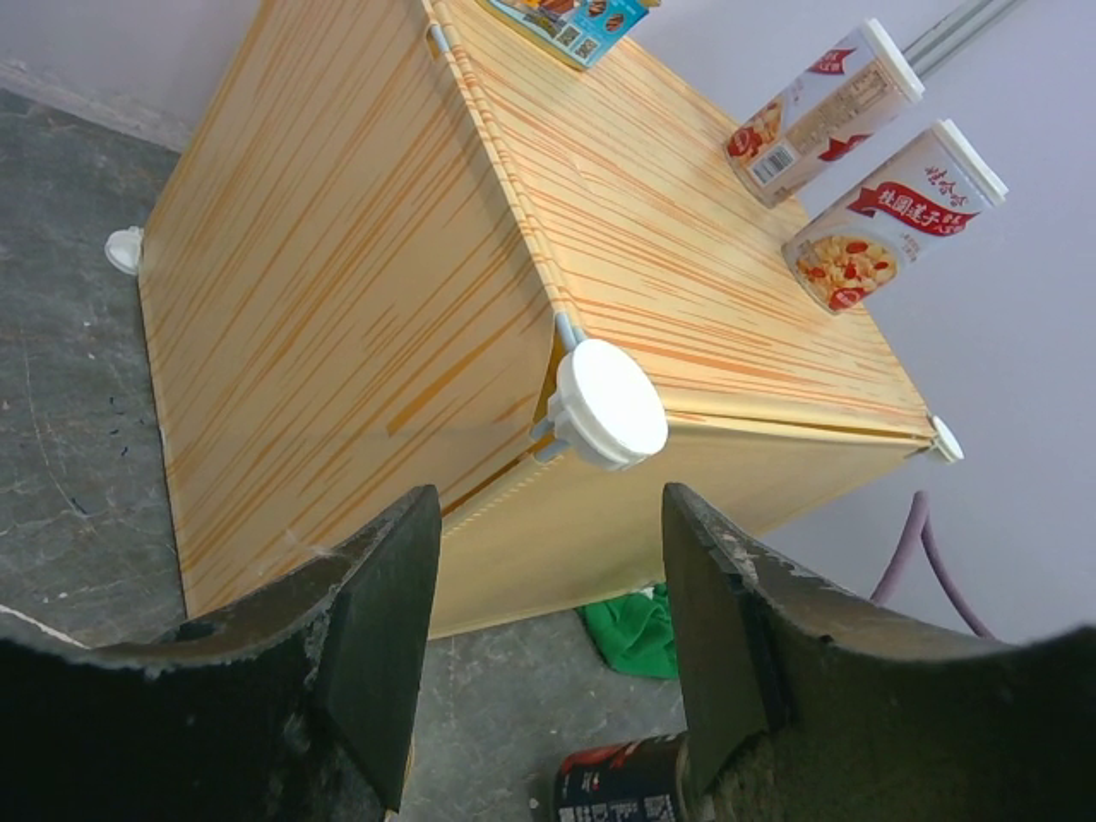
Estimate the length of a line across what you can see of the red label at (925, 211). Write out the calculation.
Actual size ≈ 6.4 cm
Edge pixels: (861, 193), (964, 223)
Apparent size = sqrt((964 - 861)^2 + (223 - 193)^2) = 107 px
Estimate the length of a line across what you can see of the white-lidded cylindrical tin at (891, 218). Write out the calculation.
Actual size ≈ 6.3 cm
Edge pixels: (862, 179), (920, 257)
Apparent size = sqrt((920 - 862)^2 + (257 - 179)^2) = 97 px
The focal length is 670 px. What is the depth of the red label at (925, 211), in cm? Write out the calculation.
Depth = focal length * actual size / apparent size = 670 * 6.4 / 107 = 40.1 cm
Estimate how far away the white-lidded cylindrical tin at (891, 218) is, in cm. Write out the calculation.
Depth = focal length * actual size / apparent size = 670 * 6.3 / 97 = 43.5 cm
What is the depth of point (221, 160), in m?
0.37
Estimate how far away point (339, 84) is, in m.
0.28
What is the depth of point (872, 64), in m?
0.43
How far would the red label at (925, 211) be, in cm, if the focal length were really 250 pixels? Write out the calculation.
Depth = focal length * actual size / apparent size = 250 * 6.4 / 107 = 15.0 cm
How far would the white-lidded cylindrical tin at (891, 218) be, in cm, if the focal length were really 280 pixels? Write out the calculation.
Depth = focal length * actual size / apparent size = 280 * 6.3 / 97 = 18.2 cm
